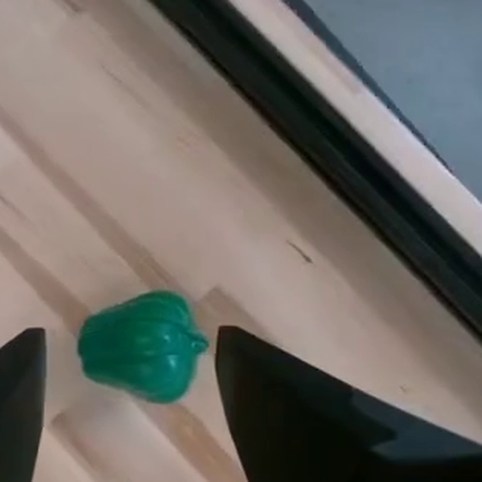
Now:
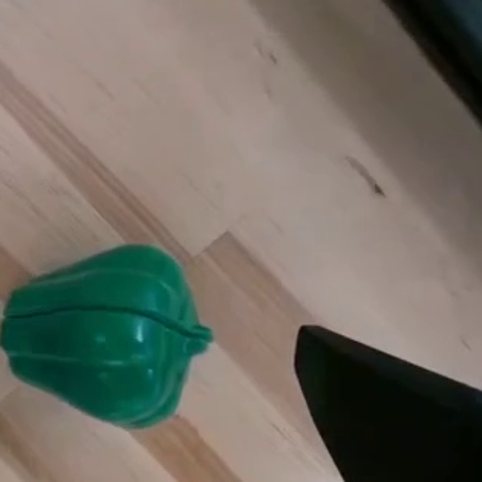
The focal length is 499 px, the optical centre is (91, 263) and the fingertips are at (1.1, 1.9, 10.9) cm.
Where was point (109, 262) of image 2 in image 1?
[143, 298]
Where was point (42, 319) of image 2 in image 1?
[103, 332]
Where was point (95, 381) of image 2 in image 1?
[139, 366]
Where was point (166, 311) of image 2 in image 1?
[180, 321]
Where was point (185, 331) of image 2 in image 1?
[193, 336]
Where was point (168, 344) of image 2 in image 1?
[183, 342]
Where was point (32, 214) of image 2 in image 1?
[95, 277]
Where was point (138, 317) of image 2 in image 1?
[164, 324]
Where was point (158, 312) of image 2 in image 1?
[176, 321]
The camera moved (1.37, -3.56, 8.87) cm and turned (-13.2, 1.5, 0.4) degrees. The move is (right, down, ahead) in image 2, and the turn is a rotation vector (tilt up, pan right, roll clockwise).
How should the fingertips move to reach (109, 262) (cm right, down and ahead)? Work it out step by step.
Match in image 1: (143, 298)
Lens distortion: small
Corrected for the turn = (143, 298) rotated by (13.2, -1.5, -0.4) degrees = (130, 182)
Disparity in y = 182 − 262 = -80 px
Pixels from centre = 182 − 263 = -81 px
Depth = (focal length × move down − pixels from centre × move ahead) ÷ disparity = (499 × (-3.56) − (-81) × 8.87) ÷ (-80) = (-1776.44 − (-718.47)) ÷ (-80) = -1057.97 ÷ (-80) = 13.2 cm
Right of the camera = (x − centre x) × depth ÷ focal length = (109 − 91) × 13.2 ÷ 499 = 0.5 cm
Down from the camera = (y − centre y) × depth ÷ focal length = (262 − 263) × 13.2 ÷ 499 = 0.0 cm
From the fingertips = (right, down, depth) − fingertips = (0.5, 0.0, 13.2) − (1.1, 1.9, 10.9) = (-0.6, -1.9, 2.3) cm
Would the fingertips close on that exact spot? no
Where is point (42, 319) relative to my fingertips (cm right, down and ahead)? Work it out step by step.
Match in image 1: (103, 332)
Lens distortion: small
Corrected for the turn = (103, 332) rotated by (13.2, -1.5, -0.4) degrees = (90, 216)
Disparity in y = 216 − 319 = -103 px
Pixels from centre = 216 − 263 = -47 px
Depth = (focal length × move down − pixels from centre × move ahead) ÷ disparity = (499 × (-3.56) − (-47) × 8.87) ÷ (-103) = (-1776.44 − (-416.89)) ÷ (-103) = -1359.55 ÷ (-103) = 13.2 cm
Right of the camera = (x − centre x) × depth ÷ focal length = (42 − 91) × 13.2 ÷ 499 = -1.3 cm
Down from the camera = (y − centre y) × depth ÷ focal length = (319 − 263) × 13.2 ÷ 499 = 1.5 cm
From the fingertips = (right, down, depth) − fingertips = (-1.3, 1.5, 13.2) − (1.1, 1.9, 10.9) = (-2.4, -0.4, 2.3) cm
Would the fingertips close on that exact spot? no
